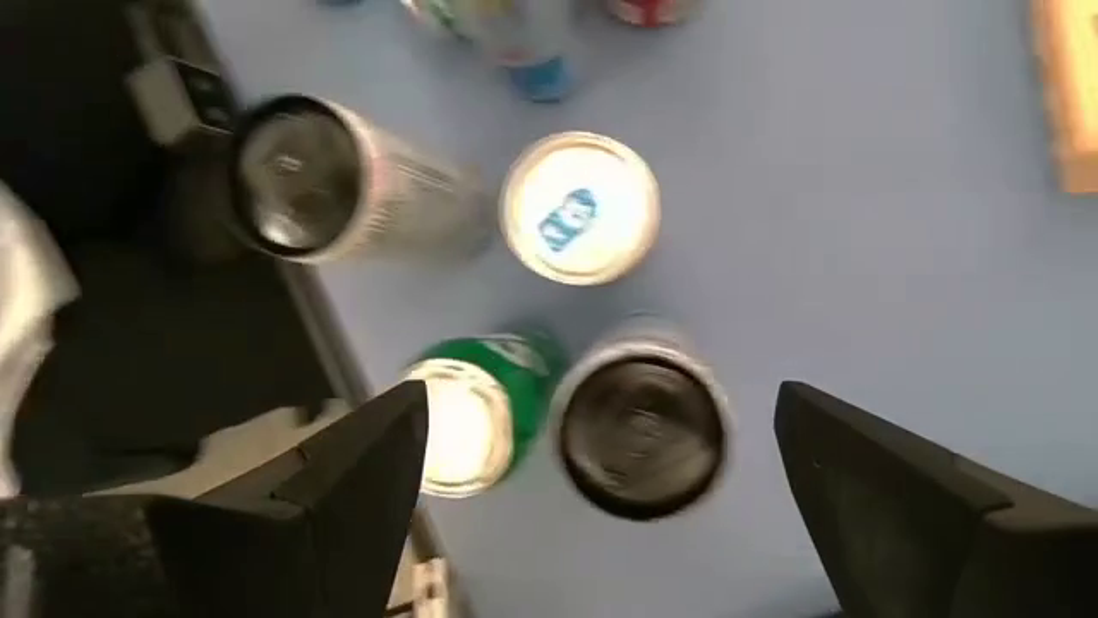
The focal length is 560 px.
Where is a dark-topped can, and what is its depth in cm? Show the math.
Location: (640, 428)
Endpoints: (590, 351), (693, 501)
Size in pixels = √((693 - 590)² + (501 - 351)²) = 182 px
Actual size ≈ 5.6 cm
Distance from the camera = focal length × actual size / size in pixels = 560 × 5.6 / 182 = 17.2 cm
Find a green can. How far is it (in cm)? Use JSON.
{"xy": [458, 412], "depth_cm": 21.1}
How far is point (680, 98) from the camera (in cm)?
30.3
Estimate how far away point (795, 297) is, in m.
0.296
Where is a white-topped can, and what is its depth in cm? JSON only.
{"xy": [577, 205], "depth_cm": 19.2}
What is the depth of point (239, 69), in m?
0.346
